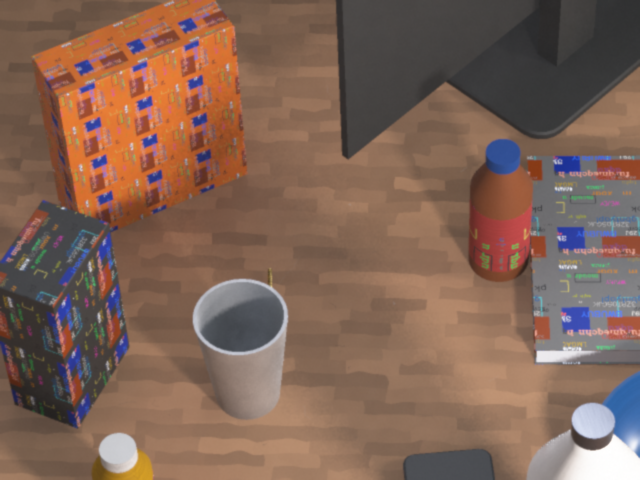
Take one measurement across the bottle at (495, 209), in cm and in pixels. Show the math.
True size ≈ 5.5 cm
Edges: (469, 209), (531, 211)
Size in the image = √((531 - 469)² + (211 - 209)²) = 62 px
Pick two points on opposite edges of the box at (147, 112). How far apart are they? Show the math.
True size ≈ 18.5 cm
Edges: (49, 152), (238, 77)
Size in the image = √((238 - 49)² + (152 - 77)²) = 203 px
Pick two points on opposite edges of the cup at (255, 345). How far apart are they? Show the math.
True size ≈ 7.2 cm
Edges: (205, 361), (285, 336)
Size in the image = √((285 - 205)² + (361 - 336)²) = 84 px
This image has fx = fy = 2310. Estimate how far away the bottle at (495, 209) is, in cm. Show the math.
Depth = focal length × true size / size in the image = 2310 × 5.5 / 62 = 204.9 cm
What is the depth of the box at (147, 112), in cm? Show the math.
Depth = focal length × true size / size in the image = 2310 × 18.5 / 203 = 210.5 cm
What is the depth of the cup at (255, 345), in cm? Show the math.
Depth = focal length × true size / size in the image = 2310 × 7.2 / 84 = 198.0 cm
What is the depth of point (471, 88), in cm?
223.4
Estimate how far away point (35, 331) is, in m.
1.916
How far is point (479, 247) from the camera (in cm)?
207.0
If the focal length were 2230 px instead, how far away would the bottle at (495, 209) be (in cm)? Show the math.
Depth = focal length × true size / size in the image = 2230 × 5.5 / 62 = 197.8 cm
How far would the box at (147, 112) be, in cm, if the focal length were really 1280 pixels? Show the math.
Depth = focal length × true size / size in the image = 1280 × 18.5 / 203 = 116.7 cm
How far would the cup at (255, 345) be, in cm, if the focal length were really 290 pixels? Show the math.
Depth = focal length × true size / size in the image = 290 × 7.2 / 84 = 24.9 cm
